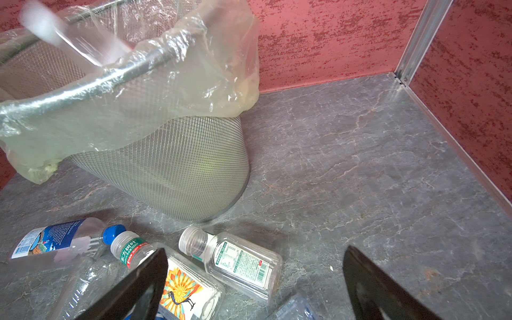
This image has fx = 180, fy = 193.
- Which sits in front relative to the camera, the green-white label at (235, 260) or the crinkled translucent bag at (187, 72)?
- The crinkled translucent bag.
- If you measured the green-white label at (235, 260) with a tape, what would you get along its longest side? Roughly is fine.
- 8 cm.
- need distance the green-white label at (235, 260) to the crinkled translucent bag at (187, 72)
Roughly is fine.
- 22 cm.
